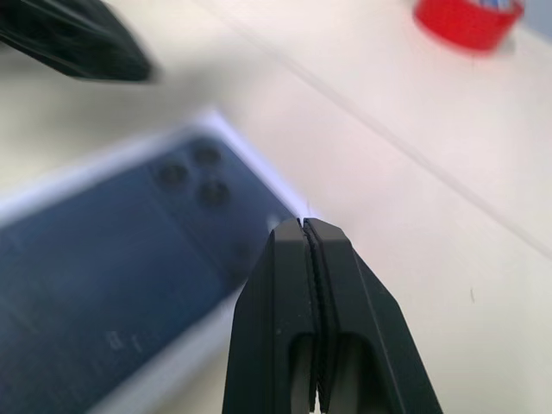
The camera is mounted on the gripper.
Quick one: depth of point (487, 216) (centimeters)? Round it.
Estimated at 24 cm.
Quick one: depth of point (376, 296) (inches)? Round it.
Roughly 3 in.
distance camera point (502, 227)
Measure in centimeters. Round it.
About 24 cm from the camera.
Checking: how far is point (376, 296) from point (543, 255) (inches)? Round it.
Best guess: 9 in.
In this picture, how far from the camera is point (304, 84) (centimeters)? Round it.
Roughly 28 cm from the viewpoint.
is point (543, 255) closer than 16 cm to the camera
no
